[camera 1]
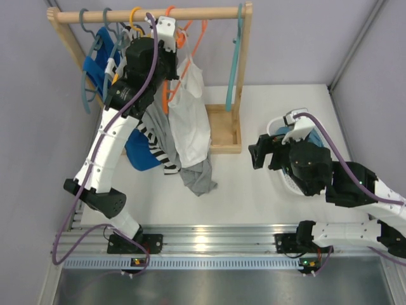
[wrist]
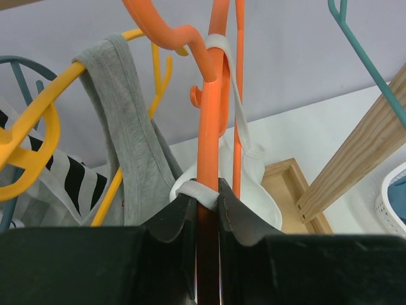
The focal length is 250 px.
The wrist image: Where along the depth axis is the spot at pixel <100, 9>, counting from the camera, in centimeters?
37.2 cm
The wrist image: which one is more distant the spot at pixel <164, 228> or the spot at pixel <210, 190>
the spot at pixel <210, 190>
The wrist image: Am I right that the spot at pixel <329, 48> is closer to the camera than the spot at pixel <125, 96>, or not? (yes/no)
no
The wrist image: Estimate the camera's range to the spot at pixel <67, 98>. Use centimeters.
51.0 cm
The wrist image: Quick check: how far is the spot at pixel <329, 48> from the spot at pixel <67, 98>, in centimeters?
59.5 cm
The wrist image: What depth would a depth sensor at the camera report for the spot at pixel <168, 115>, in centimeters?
60.5 cm
